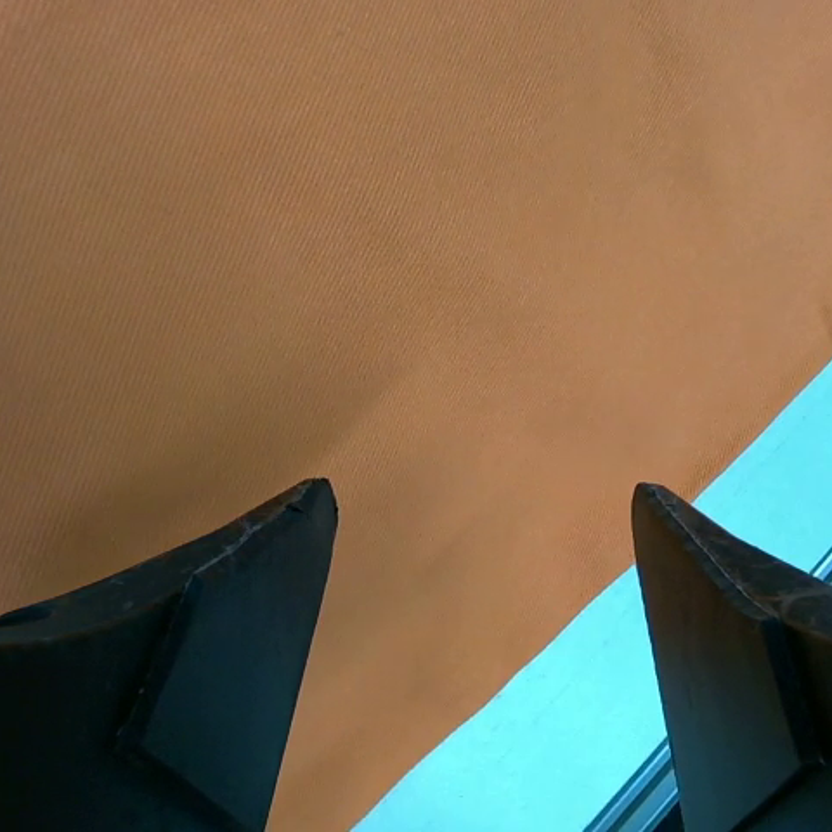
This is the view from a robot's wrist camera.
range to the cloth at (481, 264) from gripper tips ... 8.4 cm
